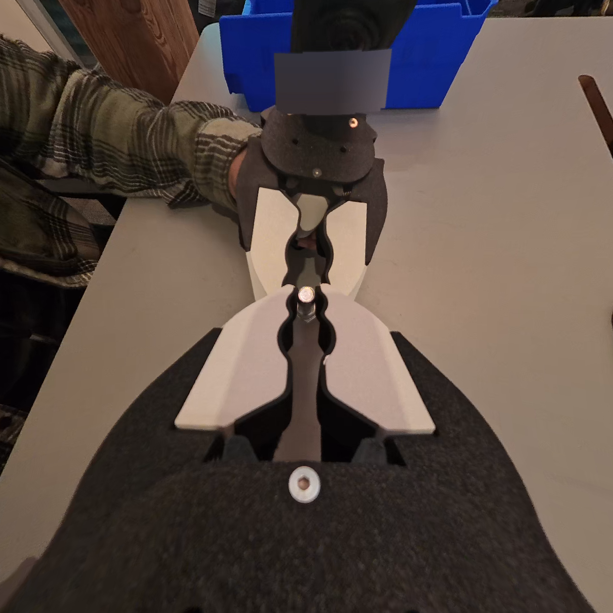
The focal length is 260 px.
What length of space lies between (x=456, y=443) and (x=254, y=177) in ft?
0.535

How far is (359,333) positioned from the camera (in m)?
0.094

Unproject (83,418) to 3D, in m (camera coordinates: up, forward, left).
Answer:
(-0.099, 0.229, 0.199)

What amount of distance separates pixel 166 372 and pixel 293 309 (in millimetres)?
62

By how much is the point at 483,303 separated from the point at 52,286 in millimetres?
472

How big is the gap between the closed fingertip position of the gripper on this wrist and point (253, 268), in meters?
0.036

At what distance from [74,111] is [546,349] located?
51.4 centimetres

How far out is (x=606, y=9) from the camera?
4.508 feet

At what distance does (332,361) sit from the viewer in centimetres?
8.2

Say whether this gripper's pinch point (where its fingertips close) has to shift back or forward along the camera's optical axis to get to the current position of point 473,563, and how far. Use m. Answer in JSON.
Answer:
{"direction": "back", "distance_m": 0.103}

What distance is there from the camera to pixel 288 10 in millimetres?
395

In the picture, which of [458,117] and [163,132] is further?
[458,117]

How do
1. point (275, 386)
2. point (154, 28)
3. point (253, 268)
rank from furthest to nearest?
point (154, 28), point (253, 268), point (275, 386)

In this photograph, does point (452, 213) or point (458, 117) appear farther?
point (458, 117)

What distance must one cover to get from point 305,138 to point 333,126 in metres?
0.020

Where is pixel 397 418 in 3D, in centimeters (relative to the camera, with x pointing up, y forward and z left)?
(-2.8, 6.5, -2.3)

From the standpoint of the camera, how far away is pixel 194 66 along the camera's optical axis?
16.46 inches

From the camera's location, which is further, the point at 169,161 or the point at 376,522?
the point at 169,161

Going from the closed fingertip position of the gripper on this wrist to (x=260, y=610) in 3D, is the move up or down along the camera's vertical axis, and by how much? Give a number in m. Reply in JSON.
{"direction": "down", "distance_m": 0.052}

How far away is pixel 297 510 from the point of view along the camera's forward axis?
0.046 m

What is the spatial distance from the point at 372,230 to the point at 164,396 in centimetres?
14.5

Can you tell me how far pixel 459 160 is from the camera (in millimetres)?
316

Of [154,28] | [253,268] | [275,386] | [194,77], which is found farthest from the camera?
[154,28]

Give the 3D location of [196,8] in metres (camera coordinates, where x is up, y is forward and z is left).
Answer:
(1.975, 1.702, 0.728)

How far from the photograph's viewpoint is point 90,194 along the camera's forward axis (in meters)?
0.398

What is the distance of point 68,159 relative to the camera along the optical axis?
284mm

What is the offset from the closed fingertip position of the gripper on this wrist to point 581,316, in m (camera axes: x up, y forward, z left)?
(-0.019, 0.094, -0.255)
